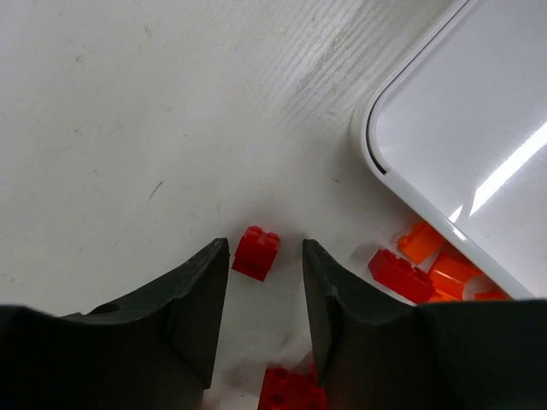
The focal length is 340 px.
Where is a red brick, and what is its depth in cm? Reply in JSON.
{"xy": [291, 393], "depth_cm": 15.1}
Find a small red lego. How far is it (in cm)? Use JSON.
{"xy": [256, 252], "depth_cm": 14.1}
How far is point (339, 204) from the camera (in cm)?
14.5
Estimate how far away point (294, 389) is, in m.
0.153
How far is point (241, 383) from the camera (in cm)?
17.1
